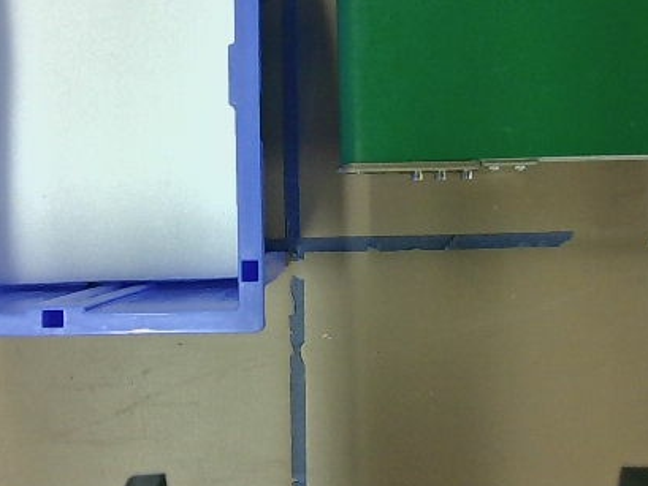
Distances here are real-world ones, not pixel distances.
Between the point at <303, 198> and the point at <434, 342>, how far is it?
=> approx 5.1 inches
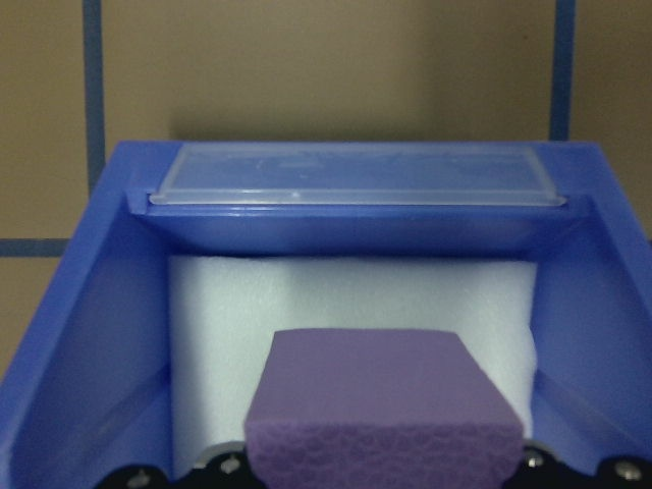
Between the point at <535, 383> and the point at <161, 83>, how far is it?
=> approx 9.9 inches
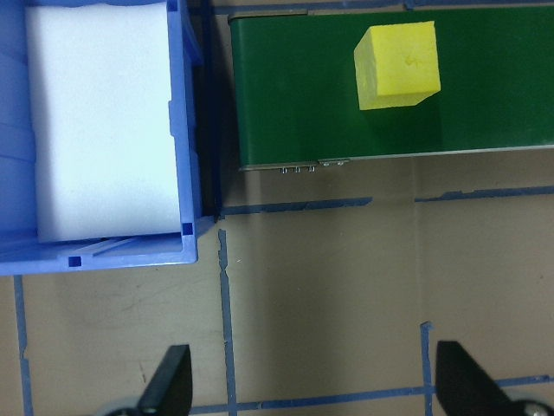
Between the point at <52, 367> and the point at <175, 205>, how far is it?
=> approx 10.4 inches
